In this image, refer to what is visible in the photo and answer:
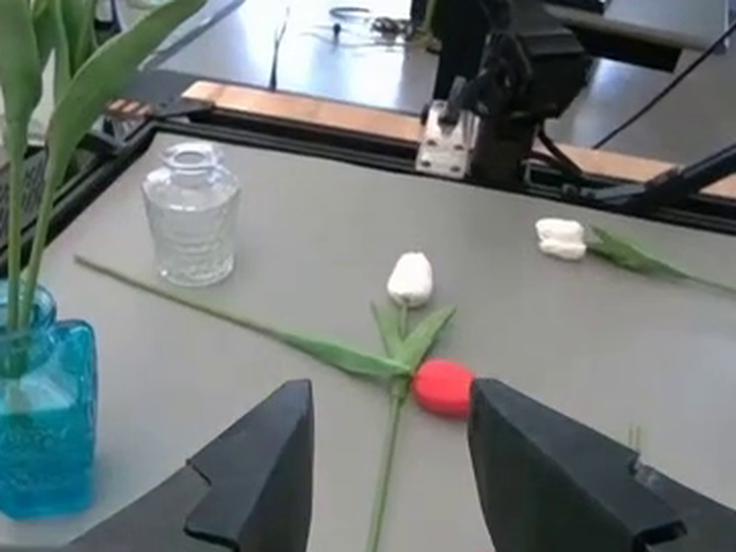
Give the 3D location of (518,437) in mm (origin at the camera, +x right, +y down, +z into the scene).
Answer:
(19, 21, 85)

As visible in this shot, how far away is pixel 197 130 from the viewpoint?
69.2cm

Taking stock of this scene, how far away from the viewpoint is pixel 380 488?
376 mm

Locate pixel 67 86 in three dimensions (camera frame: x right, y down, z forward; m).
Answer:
(-0.117, -0.074, 0.252)

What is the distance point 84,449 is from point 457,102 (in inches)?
22.89

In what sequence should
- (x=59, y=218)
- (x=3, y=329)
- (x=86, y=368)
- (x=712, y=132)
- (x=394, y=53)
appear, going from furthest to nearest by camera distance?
(x=394, y=53), (x=712, y=132), (x=59, y=218), (x=86, y=368), (x=3, y=329)

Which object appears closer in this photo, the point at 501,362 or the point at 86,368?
the point at 86,368

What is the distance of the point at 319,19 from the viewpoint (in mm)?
3853

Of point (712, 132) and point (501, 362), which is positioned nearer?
point (501, 362)

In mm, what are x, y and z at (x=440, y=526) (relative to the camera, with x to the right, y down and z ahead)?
(40, 139, 361)

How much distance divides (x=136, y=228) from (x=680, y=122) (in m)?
3.063

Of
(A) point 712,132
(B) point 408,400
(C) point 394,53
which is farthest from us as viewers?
(C) point 394,53

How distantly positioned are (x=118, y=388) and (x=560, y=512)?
0.389 metres

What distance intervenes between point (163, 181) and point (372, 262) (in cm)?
17.9

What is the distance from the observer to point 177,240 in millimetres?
484

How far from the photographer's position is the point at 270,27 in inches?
143.90

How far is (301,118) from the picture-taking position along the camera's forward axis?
30.36 inches

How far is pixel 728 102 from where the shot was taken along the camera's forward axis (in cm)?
336.9

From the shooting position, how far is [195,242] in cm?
48.7

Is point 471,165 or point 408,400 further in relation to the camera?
point 471,165

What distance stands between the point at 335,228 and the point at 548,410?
0.504 meters

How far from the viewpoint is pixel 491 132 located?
64.9cm

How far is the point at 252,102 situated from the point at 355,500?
56.9cm
